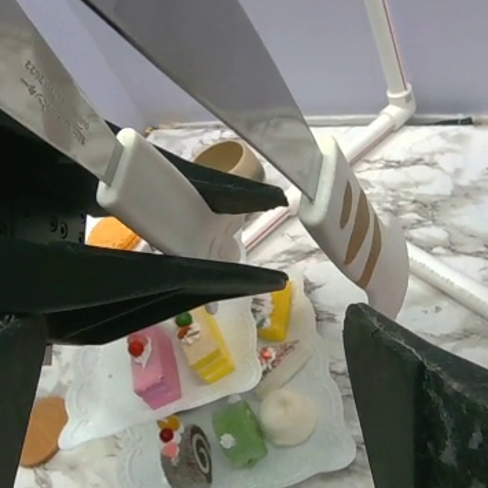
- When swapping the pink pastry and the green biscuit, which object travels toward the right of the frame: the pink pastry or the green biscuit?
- The pink pastry
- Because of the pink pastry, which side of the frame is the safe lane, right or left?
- Right
